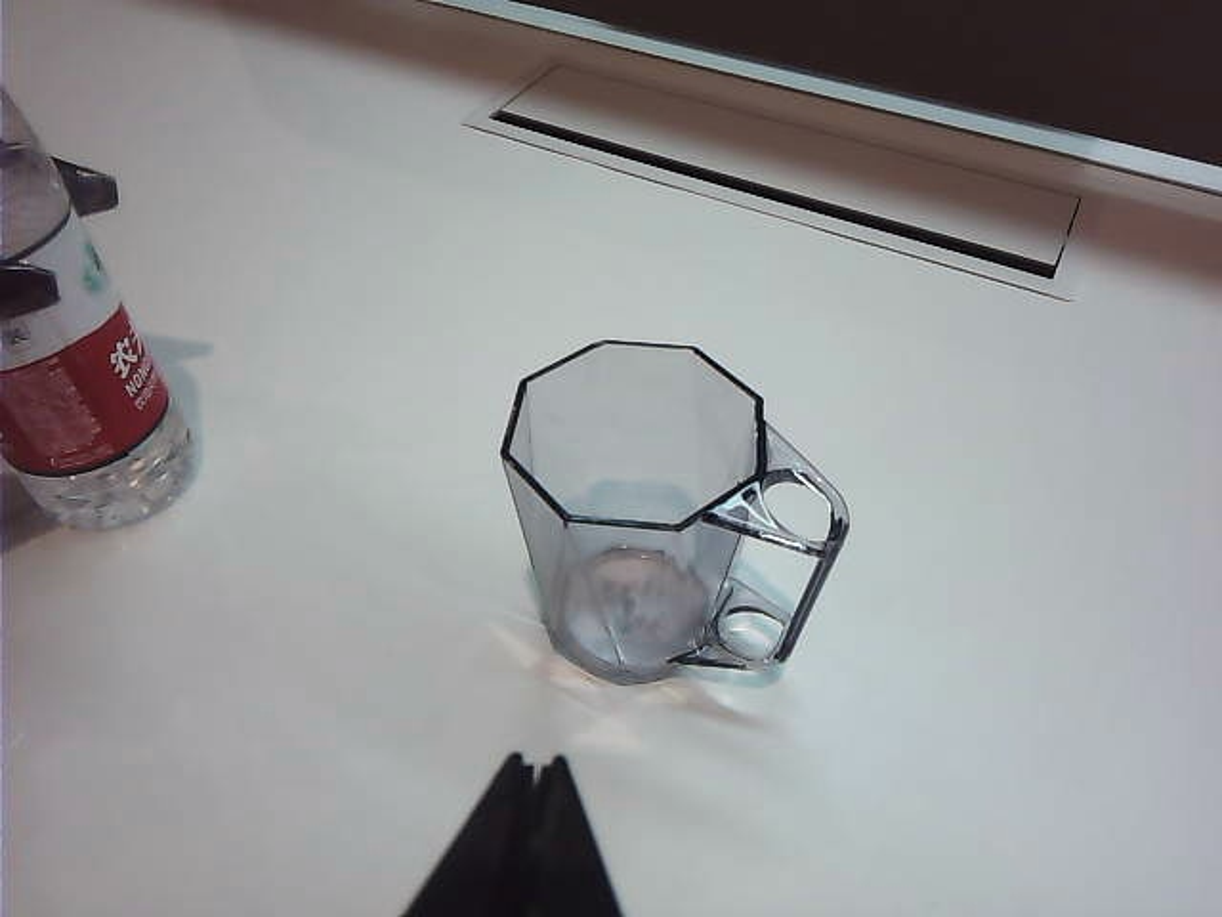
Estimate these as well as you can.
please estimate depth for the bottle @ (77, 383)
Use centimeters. Close to 30.4 centimeters.
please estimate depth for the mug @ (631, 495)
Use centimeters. Close to 32.3 centimeters.
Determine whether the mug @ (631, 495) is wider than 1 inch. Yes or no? yes
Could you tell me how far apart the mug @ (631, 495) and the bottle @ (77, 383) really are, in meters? Close to 0.198 meters.
